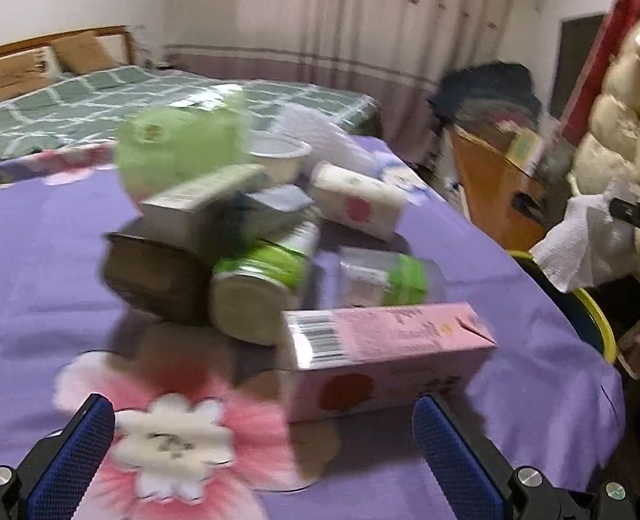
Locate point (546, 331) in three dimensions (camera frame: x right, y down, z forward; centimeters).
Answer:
(21.8, 6.0, 29.4)

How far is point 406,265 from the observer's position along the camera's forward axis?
0.249 meters

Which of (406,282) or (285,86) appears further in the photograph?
(285,86)

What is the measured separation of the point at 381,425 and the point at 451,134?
2017 millimetres

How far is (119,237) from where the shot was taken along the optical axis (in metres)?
0.195

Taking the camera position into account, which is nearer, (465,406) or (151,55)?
(465,406)

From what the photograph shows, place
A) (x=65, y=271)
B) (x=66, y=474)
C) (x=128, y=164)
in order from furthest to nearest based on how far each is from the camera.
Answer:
(x=128, y=164) → (x=65, y=271) → (x=66, y=474)

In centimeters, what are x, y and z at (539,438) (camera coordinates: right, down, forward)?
(16.1, 11.6, 20.0)

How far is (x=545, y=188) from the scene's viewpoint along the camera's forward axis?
1.476m

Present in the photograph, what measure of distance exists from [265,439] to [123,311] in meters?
0.138

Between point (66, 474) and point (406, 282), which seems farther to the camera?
point (406, 282)

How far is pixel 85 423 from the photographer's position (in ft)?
0.256

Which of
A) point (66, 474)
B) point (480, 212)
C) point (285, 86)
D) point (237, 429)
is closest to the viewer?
point (66, 474)

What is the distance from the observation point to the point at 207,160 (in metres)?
0.325

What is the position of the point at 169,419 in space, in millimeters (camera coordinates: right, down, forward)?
(-80, 87, 172)

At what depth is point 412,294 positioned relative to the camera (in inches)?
9.20

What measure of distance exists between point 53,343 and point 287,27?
3.345m

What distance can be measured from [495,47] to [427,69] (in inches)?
27.66

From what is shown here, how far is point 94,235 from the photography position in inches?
11.83

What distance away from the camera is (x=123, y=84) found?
2.052 meters

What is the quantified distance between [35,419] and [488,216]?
108.6cm

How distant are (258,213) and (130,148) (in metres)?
0.161

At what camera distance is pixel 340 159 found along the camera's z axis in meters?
0.408
